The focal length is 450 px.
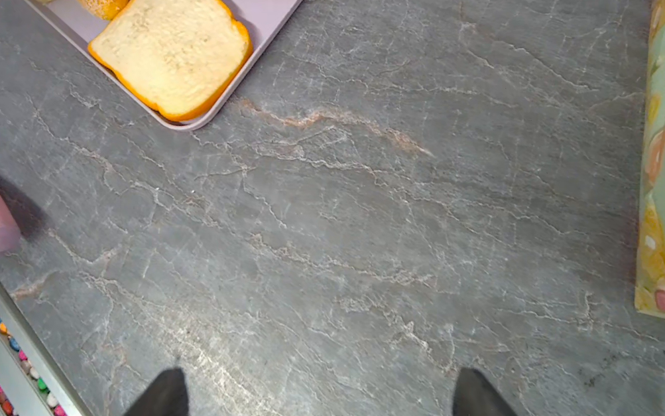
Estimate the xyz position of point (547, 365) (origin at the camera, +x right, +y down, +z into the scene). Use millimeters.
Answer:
(132, 87, 296)

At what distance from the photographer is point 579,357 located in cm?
29.3

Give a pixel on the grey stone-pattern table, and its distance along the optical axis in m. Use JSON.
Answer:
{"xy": [362, 206], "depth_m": 0.336}

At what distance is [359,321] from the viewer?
325 mm

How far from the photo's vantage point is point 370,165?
34.0cm

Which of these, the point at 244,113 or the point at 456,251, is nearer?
the point at 456,251

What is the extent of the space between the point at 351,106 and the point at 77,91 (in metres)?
0.272

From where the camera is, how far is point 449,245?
31.9 cm

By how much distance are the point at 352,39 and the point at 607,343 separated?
0.866ft

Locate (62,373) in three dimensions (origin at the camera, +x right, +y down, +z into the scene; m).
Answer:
(-0.215, 0.120, 0.371)

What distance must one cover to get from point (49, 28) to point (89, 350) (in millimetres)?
306

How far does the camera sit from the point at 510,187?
0.316 m

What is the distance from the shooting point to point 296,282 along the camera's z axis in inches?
13.32

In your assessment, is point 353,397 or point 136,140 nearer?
point 353,397

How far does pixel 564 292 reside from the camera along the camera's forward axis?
300 mm

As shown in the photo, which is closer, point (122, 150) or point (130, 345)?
point (130, 345)

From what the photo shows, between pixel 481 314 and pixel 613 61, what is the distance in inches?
7.50

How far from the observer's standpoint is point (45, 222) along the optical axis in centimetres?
39.7
